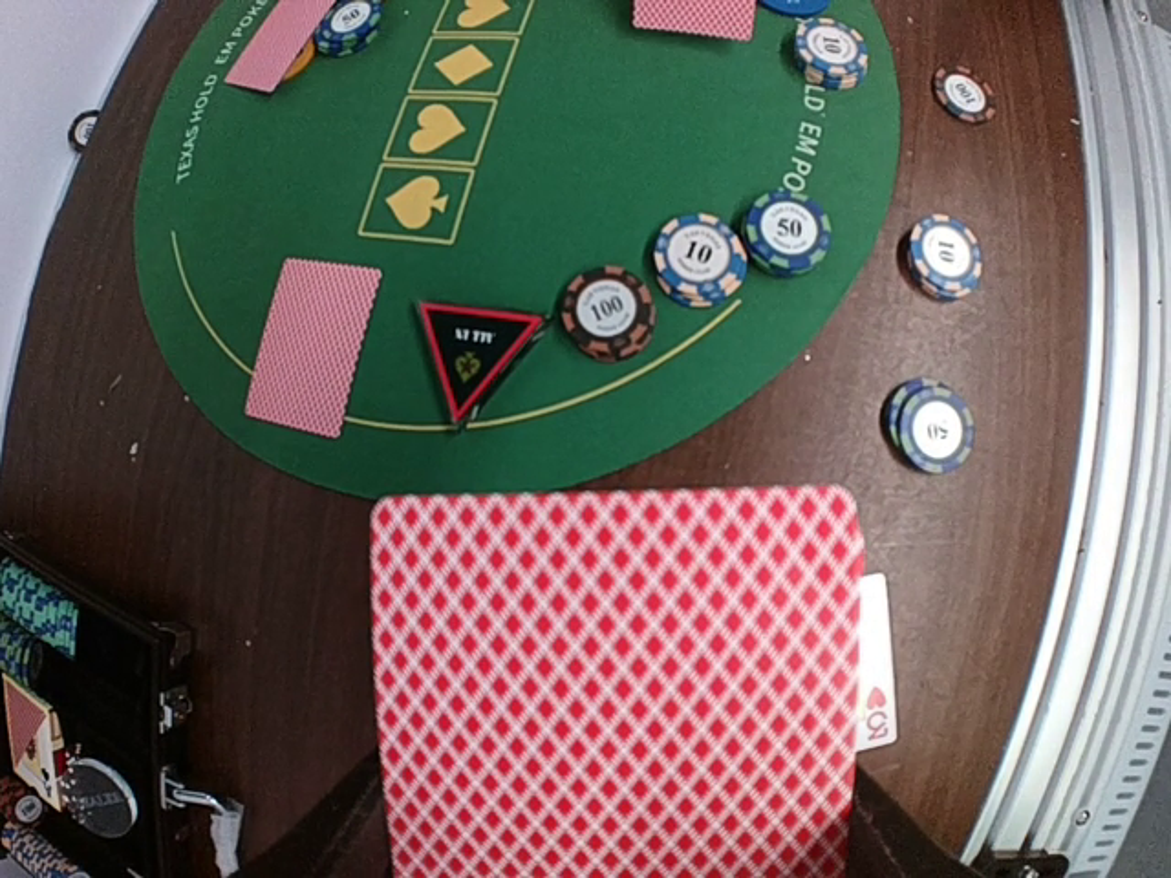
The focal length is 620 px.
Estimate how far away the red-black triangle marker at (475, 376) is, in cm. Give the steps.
Real span: about 5.0 cm
Edges: (472, 415), (482, 308)
Span in pixels = sqrt((482 - 472)^2 + (415 - 308)^2) = 107 px
Depth = focal length * real span / span in pixels = 620 * 5.0 / 107 = 29.0 cm
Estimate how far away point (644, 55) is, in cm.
28.3
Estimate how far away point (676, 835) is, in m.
0.068
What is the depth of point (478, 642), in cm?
7.3
